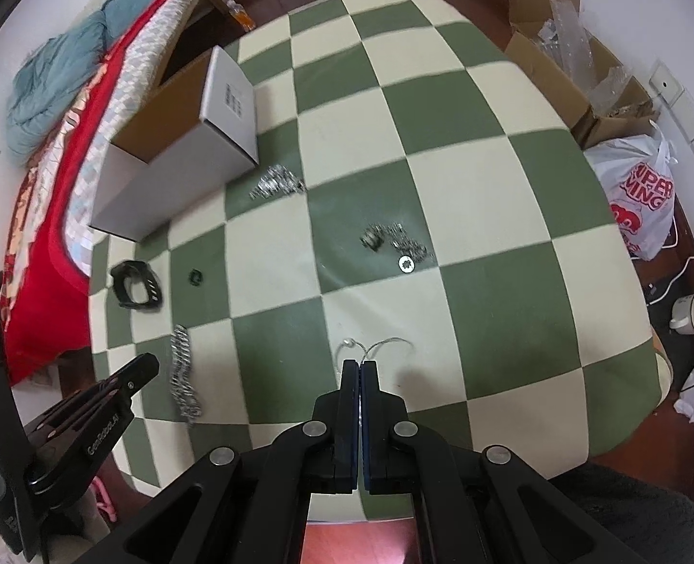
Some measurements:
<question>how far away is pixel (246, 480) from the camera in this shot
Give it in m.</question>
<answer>0.060 m</answer>
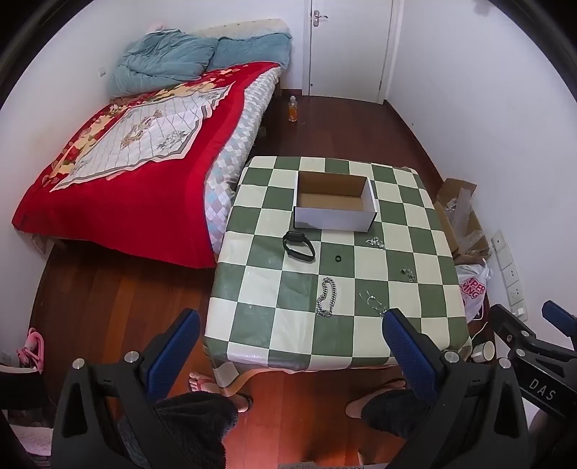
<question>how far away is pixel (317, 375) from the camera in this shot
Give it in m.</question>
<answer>0.705 m</answer>
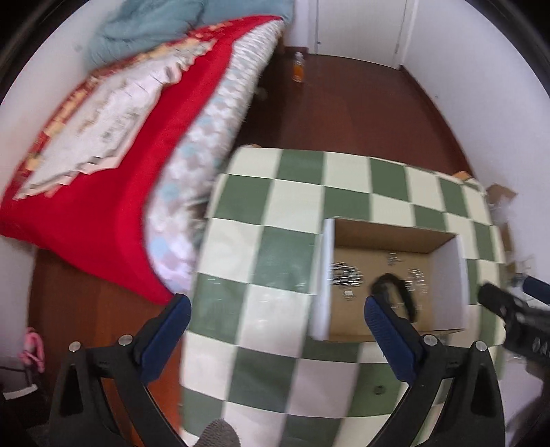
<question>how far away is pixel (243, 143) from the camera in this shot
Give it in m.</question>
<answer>0.952 m</answer>
